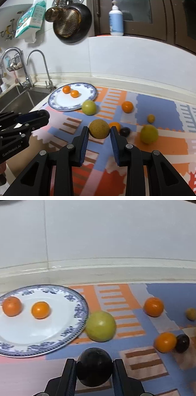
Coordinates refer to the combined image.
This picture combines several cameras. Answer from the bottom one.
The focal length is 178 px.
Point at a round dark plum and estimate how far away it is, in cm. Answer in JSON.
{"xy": [95, 367], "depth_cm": 11.0}
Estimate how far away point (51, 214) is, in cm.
33.9
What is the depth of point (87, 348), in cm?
27.5
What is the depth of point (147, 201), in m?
0.352
